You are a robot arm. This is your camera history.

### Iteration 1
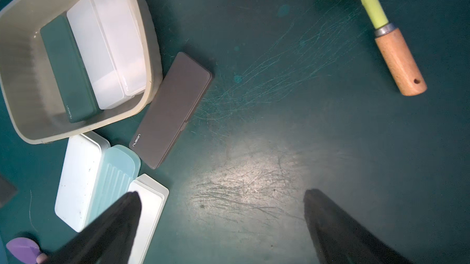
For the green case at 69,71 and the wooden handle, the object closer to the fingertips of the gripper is the wooden handle.

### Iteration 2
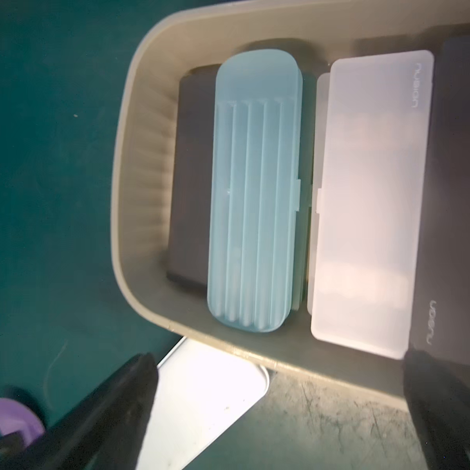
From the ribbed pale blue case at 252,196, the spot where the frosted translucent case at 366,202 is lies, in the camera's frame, 9 centimeters right, 1 centimeter down and 2 centimeters back.
